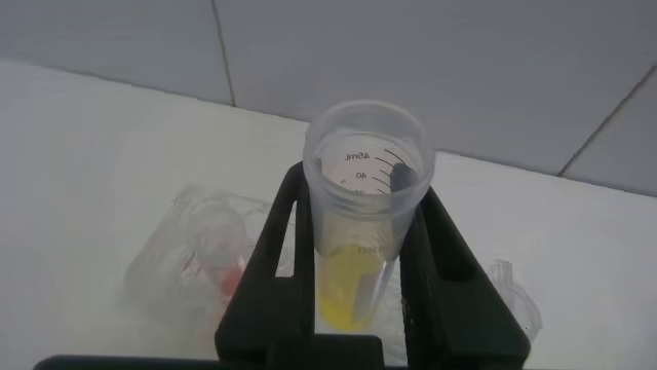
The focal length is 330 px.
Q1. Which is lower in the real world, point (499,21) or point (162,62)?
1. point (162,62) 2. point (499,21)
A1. 1

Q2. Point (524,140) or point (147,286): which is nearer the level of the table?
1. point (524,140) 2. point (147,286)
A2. 2

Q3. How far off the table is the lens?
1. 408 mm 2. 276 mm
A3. 2

